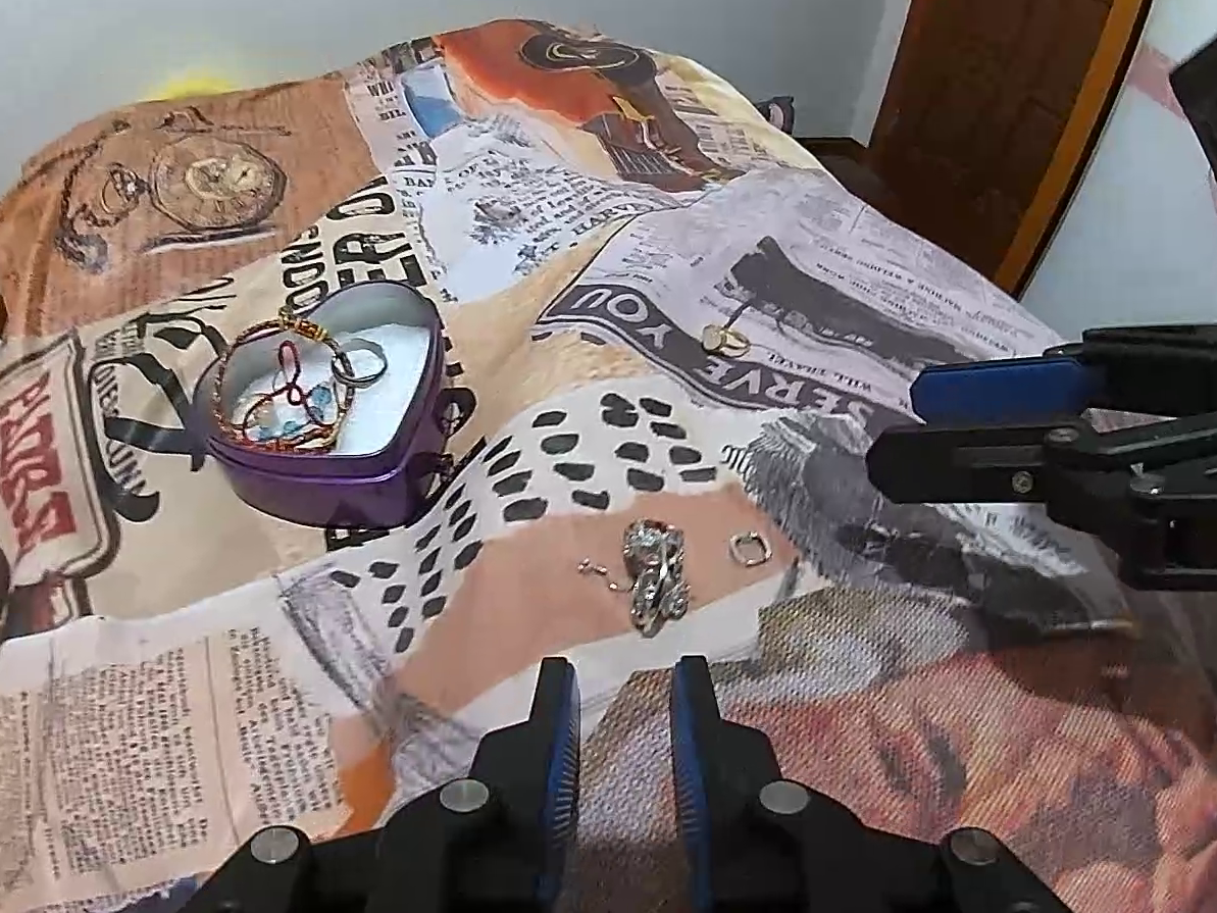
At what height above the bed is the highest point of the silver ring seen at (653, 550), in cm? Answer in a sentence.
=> It reaches 2.8 centimetres.
